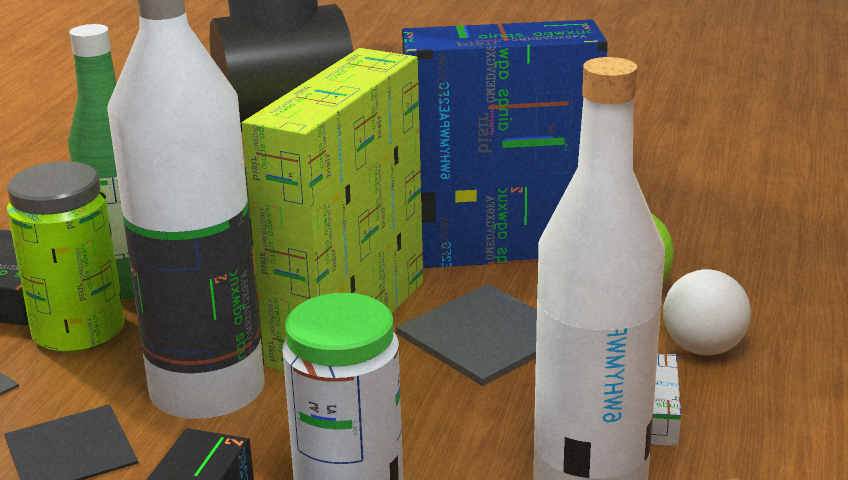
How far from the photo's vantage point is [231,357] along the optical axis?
0.934 m

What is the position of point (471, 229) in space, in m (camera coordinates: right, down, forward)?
(0.042, -0.009, 1.128)

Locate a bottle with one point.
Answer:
[186, 219]

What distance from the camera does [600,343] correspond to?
76.6 centimetres

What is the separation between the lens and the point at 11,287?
105.6 cm

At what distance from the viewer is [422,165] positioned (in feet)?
3.594

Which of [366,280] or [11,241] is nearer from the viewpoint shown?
[366,280]

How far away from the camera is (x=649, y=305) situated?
0.766 meters

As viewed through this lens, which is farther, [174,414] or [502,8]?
[502,8]

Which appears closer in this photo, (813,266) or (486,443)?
(486,443)

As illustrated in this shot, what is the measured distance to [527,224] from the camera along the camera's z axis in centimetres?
113.0

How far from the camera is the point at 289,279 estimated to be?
3.133 feet

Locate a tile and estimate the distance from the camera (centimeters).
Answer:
[477,334], 103.0 centimeters

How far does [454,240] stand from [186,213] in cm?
32.2

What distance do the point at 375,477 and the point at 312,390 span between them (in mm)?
78

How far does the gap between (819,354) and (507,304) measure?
9.88 inches

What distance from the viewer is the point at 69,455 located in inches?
35.73

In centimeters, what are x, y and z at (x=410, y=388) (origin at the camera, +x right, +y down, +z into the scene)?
(-1.0, 11.3, 97.7)

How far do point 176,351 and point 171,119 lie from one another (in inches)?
7.04
